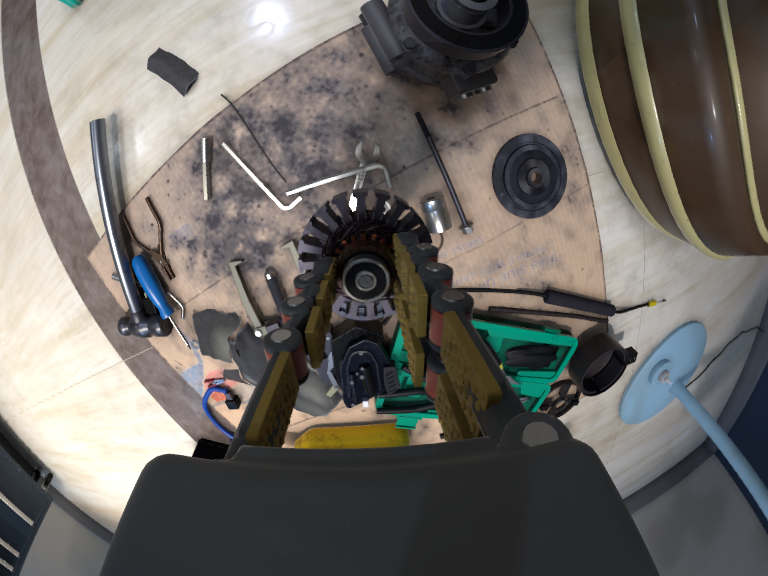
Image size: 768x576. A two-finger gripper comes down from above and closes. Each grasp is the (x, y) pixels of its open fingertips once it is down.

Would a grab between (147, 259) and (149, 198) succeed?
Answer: No

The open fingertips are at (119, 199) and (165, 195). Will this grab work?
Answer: No

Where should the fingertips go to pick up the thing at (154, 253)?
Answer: [[130, 243], [168, 214]]

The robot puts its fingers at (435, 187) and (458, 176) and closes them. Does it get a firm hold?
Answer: Yes

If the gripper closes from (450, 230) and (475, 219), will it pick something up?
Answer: No

